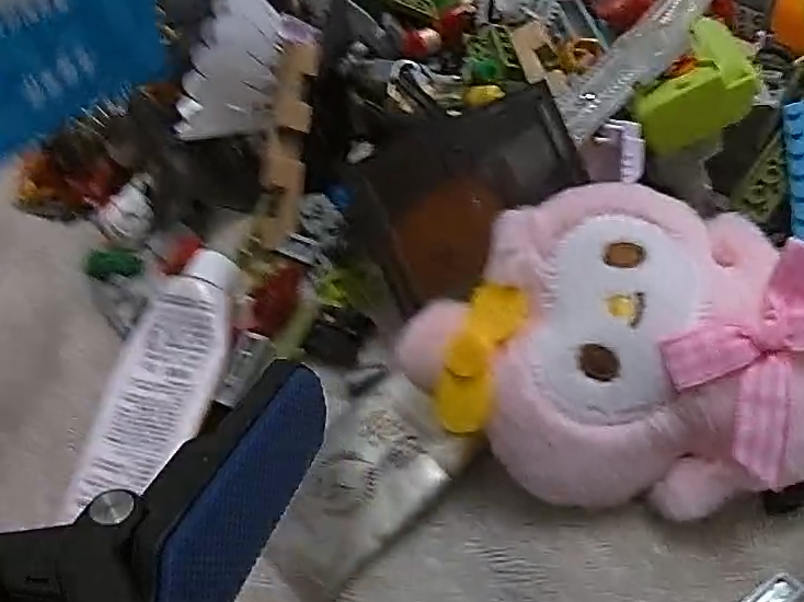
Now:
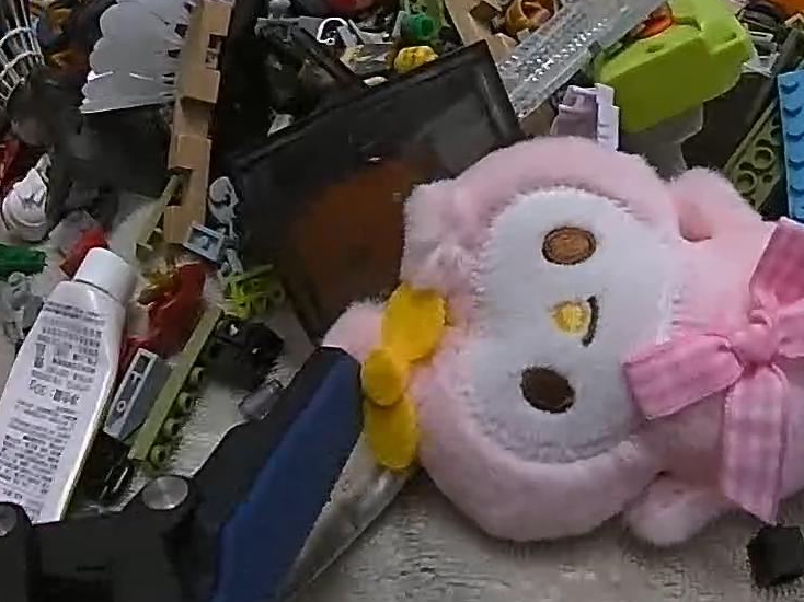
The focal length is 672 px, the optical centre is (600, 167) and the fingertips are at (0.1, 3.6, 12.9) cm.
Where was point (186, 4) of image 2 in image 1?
[276, 48]
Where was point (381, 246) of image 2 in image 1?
[462, 249]
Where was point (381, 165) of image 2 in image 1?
[463, 182]
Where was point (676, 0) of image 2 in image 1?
[698, 46]
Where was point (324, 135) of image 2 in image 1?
[414, 159]
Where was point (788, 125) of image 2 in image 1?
[792, 146]
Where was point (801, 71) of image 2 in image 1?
out of view
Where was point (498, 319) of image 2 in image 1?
[563, 309]
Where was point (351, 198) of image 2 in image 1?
[436, 209]
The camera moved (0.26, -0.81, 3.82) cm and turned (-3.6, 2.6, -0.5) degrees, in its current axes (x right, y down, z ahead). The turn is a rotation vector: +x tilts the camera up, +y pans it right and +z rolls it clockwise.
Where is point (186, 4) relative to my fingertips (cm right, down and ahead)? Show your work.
Same point in image 1: (276, 48)
Lens distortion: too large to triangulate
Depth by eye ≈ 18.4 cm
Right of the camera ≈ -13.5 cm
Down from the camera ≈ -5.3 cm
From the fingertips = (right, down, depth) − fingertips = (-13.5, -5.3, 18.4) − (0.1, 3.6, 12.9) = (-13.6, -8.9, 5.5) cm
Between the fingers? no
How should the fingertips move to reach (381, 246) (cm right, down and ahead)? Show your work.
Same point in image 1: (462, 249)
Lens distortion: too large to triangulate
Depth by eye ≈ 13.8 cm
Right of the camera ≈ -4.7 cm
Down from the camera ≈ 1.7 cm
From the fingertips = (right, down, depth) − fingertips = (-4.7, 1.7, 13.8) − (0.1, 3.6, 12.9) = (-4.8, -1.9, 0.9) cm
Between the fingers? maybe
